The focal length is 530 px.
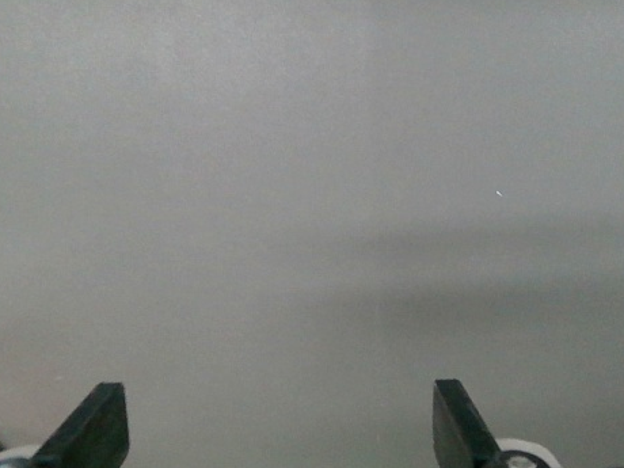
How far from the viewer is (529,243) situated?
1.906 ft

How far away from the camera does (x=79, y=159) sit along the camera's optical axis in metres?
0.558

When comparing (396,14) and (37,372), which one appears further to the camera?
(37,372)

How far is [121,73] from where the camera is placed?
53.7 centimetres

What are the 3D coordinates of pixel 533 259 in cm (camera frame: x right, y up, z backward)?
(24.8, -2.9, -58.5)

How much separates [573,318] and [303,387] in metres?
0.321

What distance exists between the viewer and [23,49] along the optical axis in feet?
1.743

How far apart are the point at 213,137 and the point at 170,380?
287 millimetres

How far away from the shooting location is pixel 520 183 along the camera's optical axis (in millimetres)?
565

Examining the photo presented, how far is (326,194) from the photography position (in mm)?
567

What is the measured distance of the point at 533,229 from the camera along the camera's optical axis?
577mm

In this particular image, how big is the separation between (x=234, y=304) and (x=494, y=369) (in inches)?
12.27

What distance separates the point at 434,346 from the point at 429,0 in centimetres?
37.6

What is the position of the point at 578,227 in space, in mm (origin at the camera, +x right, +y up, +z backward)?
(295, 8, -577)

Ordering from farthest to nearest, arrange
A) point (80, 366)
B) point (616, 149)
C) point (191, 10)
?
1. point (80, 366)
2. point (616, 149)
3. point (191, 10)

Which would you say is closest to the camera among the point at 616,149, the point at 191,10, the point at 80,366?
the point at 191,10

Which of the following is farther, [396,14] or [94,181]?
[94,181]

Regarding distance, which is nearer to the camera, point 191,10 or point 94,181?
point 191,10

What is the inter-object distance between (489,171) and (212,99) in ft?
0.996

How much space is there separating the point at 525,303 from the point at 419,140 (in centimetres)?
22.4

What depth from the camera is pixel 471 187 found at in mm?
566

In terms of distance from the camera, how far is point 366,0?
0.520 meters

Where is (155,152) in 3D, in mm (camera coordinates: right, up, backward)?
(-166, 87, -556)
